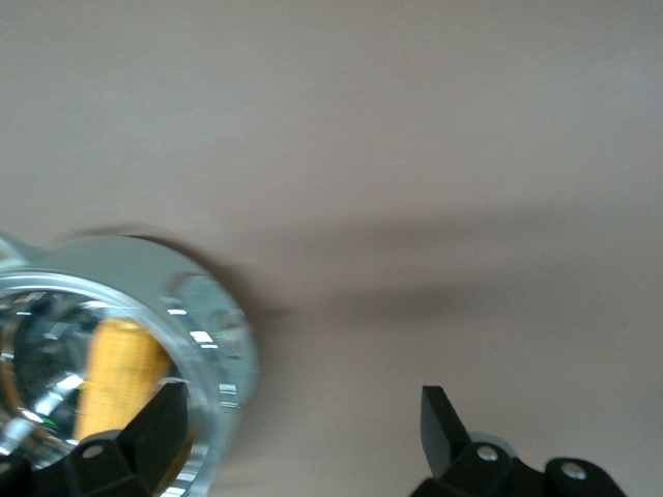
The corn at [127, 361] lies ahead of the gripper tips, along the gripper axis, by 16cm.
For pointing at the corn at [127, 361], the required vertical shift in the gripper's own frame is down.
